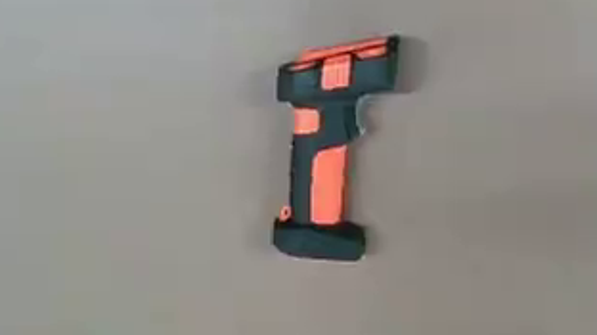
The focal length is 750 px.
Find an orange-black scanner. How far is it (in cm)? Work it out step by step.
Pixel: (328, 146)
Opposite edges: (325, 258), (339, 46)
Size in pixels = √((339 - 325)² + (258 - 46)²) = 212 px
Real size ≈ 18.3 cm
Depth = focal length × real size / size in pixels = 750 × 18.3 / 212 = 64.7 cm
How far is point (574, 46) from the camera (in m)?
0.64
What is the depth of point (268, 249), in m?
0.66
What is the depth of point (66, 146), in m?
0.65
